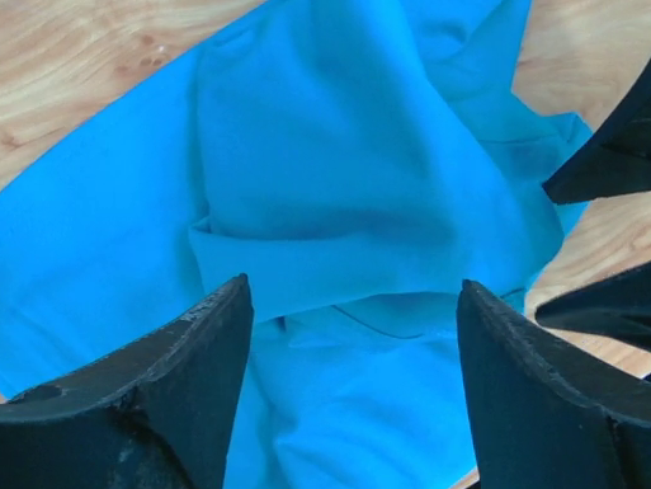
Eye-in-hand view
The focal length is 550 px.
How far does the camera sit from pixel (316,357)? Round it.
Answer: 25 cm
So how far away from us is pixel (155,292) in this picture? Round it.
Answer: 27 cm
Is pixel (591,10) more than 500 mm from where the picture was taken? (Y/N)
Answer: N
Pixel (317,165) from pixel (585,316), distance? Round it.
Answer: 12 cm
